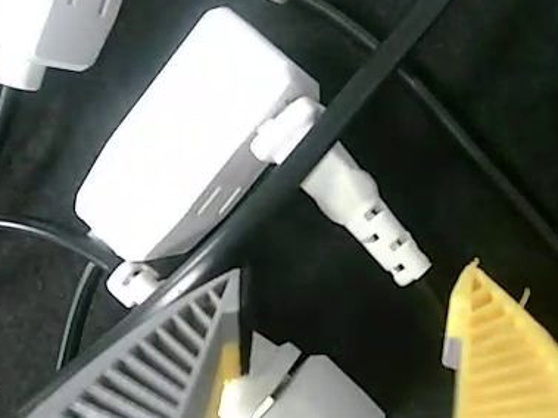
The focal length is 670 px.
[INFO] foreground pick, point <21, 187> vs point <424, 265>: point <424, 265>
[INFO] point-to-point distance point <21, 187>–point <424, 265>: 10.2 cm
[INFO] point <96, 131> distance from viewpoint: 15.9 cm
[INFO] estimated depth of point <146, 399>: 9.3 cm
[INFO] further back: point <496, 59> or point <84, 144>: point <84, 144>
